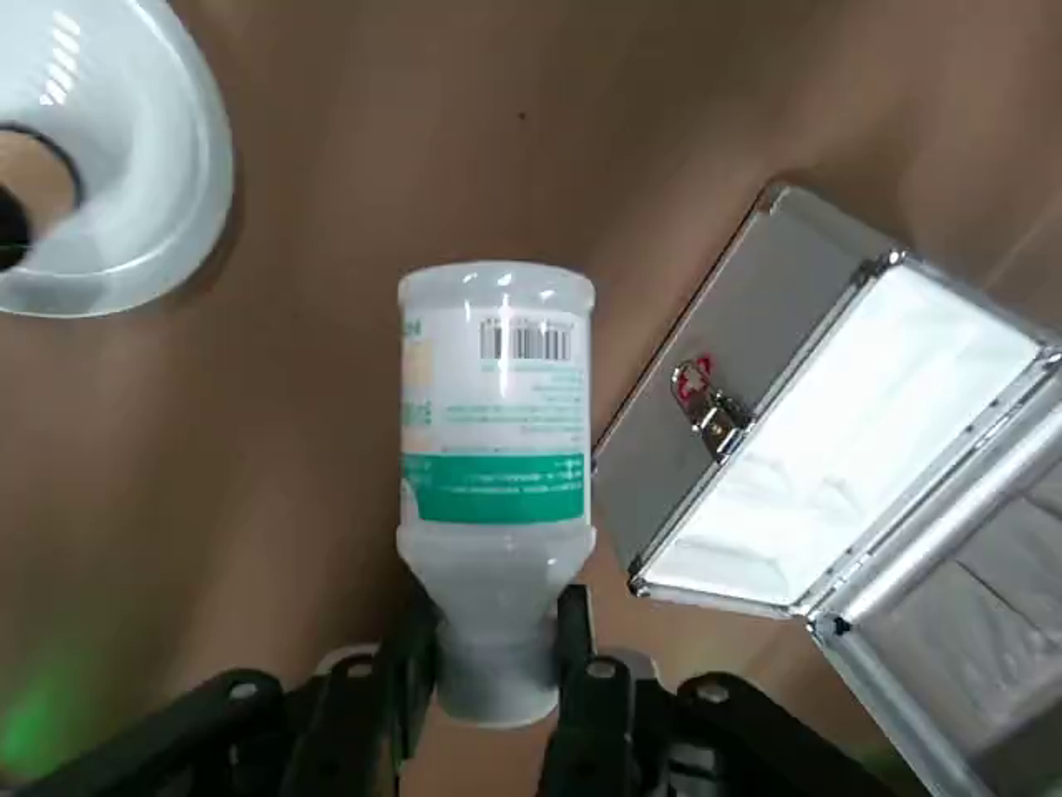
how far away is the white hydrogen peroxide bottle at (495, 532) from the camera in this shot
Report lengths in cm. 12.9
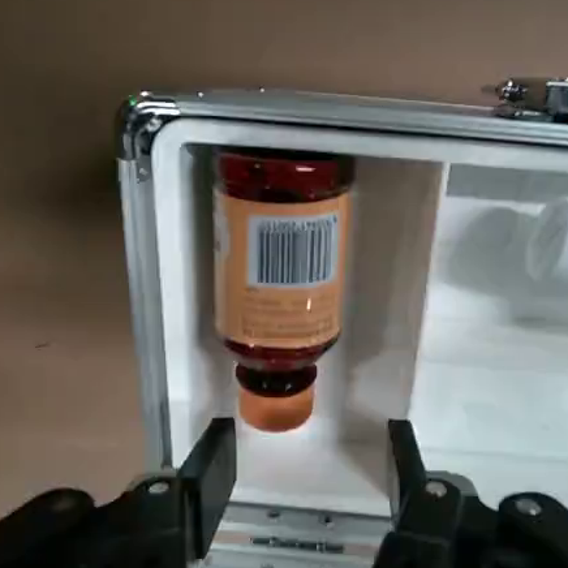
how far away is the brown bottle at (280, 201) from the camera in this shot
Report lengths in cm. 14.5
